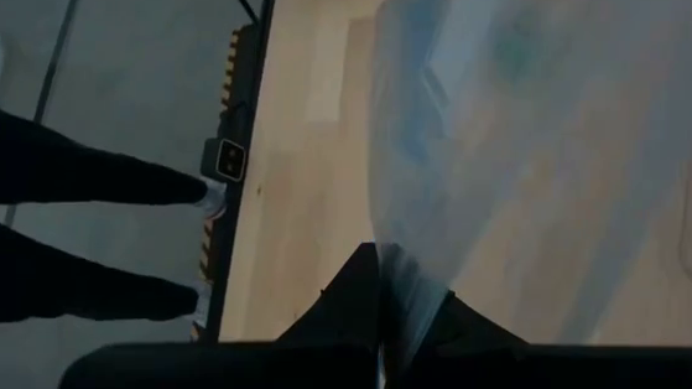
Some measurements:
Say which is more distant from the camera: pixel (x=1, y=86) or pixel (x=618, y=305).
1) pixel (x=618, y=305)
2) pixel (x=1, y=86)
2)
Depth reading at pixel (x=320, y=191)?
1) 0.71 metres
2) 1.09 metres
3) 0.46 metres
3)
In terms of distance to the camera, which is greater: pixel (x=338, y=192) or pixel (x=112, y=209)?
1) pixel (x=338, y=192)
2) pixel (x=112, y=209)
2)
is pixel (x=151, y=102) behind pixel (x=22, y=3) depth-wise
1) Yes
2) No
2)
